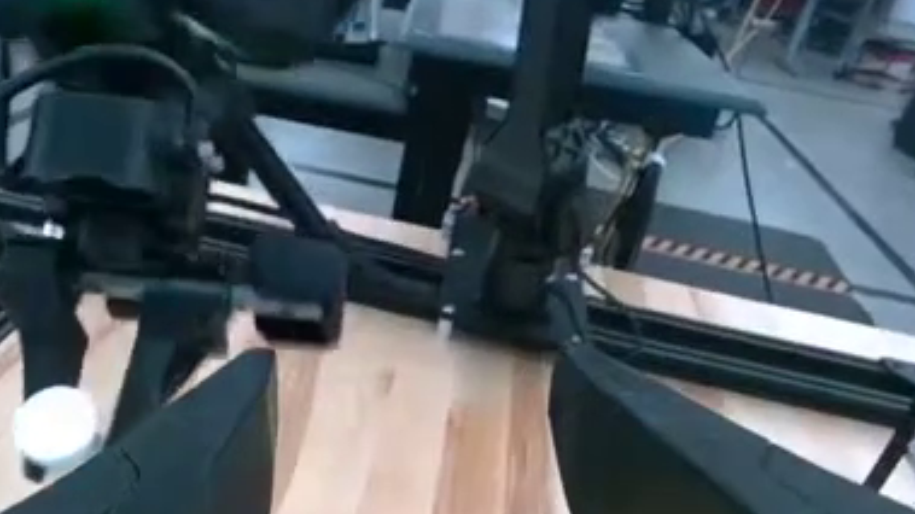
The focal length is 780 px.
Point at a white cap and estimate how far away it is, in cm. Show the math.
Position in the image: (56, 437)
Edges: (15, 430), (97, 430)
Span in the image = 97 − 15 = 82 px
Actual span ≈ 2.8 cm
Depth = focal length × actual span / span in the image = 780 × 2.8 / 82 = 26.6 cm
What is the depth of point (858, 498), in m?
0.064
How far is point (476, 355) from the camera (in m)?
0.634
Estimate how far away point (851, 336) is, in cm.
73.4
